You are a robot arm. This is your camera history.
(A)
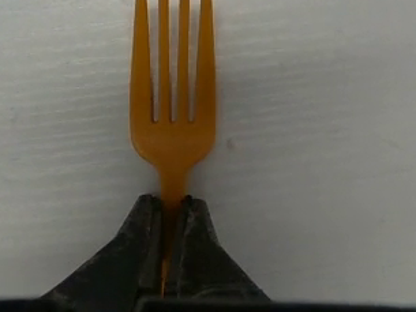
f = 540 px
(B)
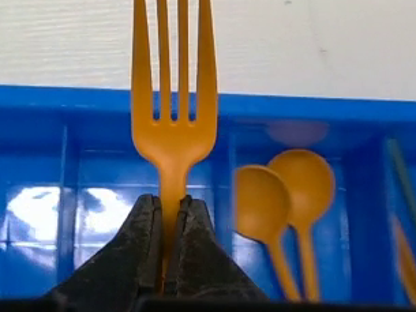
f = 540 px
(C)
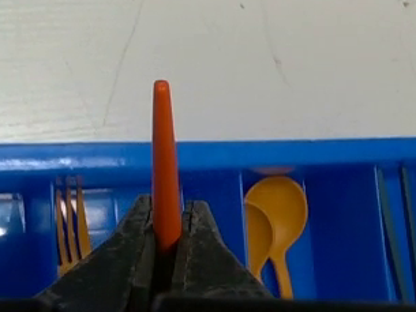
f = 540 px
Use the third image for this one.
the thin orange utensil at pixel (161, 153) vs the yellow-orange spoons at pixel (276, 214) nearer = the thin orange utensil
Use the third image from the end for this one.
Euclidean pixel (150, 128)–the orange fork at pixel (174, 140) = 0.7 centimetres
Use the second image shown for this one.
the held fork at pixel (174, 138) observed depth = 14.1 centimetres
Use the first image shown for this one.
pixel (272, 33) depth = 13.9 centimetres
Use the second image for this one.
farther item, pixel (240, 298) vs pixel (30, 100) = pixel (30, 100)
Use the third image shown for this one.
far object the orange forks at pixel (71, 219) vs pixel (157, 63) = pixel (157, 63)
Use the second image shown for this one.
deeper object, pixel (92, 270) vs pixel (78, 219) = pixel (78, 219)
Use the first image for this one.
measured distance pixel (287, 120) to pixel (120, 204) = 5.1 centimetres
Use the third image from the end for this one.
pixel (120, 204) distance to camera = 14.8 centimetres
